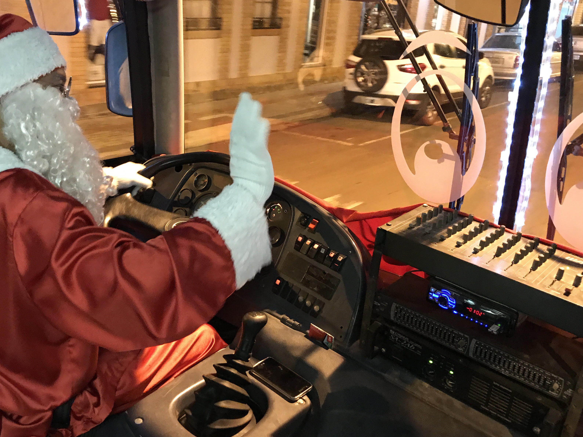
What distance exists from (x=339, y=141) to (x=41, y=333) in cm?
367

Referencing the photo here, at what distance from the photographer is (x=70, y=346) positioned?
1.33 meters

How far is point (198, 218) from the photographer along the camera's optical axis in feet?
3.93

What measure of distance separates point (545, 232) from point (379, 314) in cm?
77

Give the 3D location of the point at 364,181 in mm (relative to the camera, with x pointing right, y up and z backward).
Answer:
(551, 281, -3900)

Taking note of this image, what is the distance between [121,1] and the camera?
8.69 ft

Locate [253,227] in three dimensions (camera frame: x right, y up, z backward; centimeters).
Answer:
(-9, -2, -121)

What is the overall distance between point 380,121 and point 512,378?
5.19 ft

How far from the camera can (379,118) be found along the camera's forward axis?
2.68 metres

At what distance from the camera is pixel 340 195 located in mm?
3758

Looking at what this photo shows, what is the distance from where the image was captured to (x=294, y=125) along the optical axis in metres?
5.45

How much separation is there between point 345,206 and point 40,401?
2.29 metres

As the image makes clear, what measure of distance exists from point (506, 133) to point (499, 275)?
760 mm

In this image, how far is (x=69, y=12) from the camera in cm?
258

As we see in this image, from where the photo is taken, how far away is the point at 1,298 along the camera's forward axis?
1163 millimetres

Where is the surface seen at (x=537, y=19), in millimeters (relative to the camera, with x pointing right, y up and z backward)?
(784, 636, -1658)

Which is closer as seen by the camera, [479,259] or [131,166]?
[479,259]

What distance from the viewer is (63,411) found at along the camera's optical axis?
1.38m

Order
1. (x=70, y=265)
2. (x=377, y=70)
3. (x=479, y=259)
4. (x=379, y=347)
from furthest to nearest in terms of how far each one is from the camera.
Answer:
(x=377, y=70) > (x=379, y=347) > (x=479, y=259) > (x=70, y=265)

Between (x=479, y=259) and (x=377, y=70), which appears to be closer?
(x=479, y=259)

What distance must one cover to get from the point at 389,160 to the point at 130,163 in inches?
52.1

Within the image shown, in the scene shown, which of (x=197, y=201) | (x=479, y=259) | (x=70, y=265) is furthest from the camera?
(x=197, y=201)

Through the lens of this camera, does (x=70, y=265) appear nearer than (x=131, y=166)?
Yes
